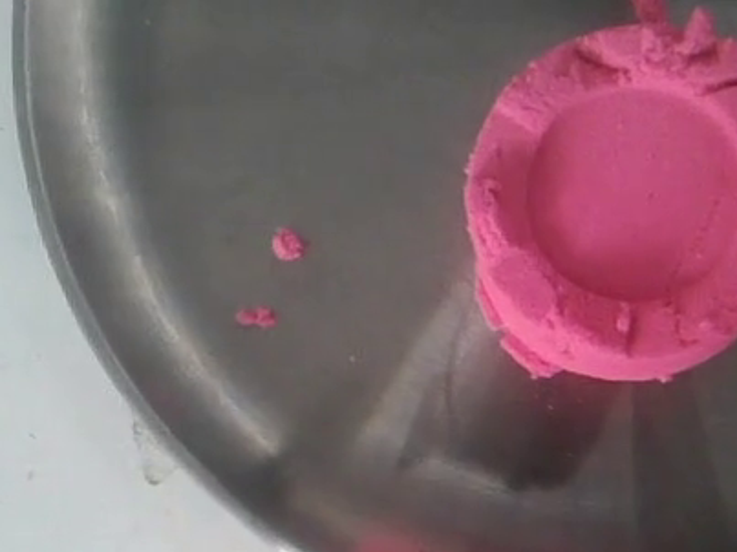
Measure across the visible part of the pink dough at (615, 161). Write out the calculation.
True span ≈ 6.3 cm
Edge pixels: (558, 46), (712, 353)
Span in the image = √((712 − 558)² + (353 − 46)²) = 343 px
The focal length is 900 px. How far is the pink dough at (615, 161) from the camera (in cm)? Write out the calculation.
Distance = focal length × true span / span in the image = 900 × 6.3 / 343 = 16.5 cm
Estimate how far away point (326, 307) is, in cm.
20.1
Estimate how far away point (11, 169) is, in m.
0.22
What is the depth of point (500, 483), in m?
0.19
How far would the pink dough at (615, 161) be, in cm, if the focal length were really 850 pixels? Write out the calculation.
Distance = focal length × true span / span in the image = 850 × 6.3 / 343 = 15.6 cm
